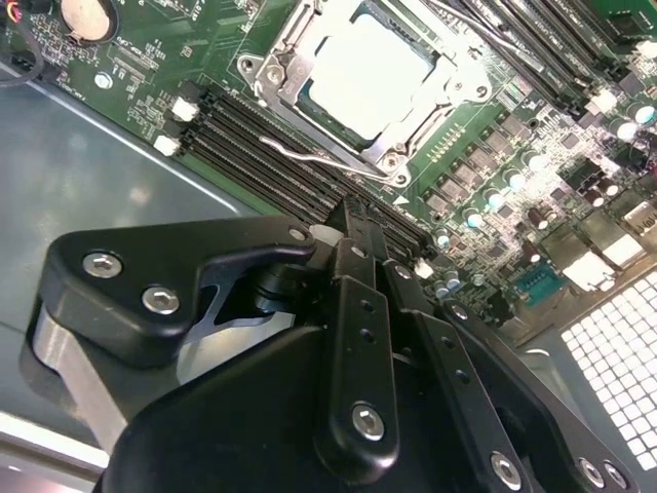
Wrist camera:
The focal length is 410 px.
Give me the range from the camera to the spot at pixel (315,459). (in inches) Looks like 2.4 inches.
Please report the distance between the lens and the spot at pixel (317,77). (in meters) About 0.181 meters from the camera.
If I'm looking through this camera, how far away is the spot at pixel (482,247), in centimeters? Roughly 23.6 centimeters.
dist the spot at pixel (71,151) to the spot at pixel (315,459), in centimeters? Best guess: 20.4 centimeters.
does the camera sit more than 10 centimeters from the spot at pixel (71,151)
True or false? True.
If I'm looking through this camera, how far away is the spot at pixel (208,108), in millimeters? About 189 millimeters from the camera.
